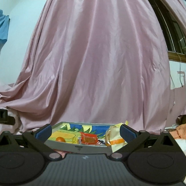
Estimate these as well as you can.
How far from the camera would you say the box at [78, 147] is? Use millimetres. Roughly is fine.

295mm

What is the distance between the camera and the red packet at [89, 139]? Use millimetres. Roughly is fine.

381mm

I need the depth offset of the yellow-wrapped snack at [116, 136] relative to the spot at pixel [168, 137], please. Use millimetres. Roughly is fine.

210mm

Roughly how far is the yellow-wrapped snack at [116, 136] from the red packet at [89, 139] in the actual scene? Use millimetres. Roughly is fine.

143mm

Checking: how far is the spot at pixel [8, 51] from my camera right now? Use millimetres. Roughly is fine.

933mm

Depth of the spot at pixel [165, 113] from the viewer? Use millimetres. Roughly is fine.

587mm

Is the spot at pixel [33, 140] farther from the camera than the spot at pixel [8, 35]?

No

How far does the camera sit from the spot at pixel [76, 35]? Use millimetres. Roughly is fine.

632mm

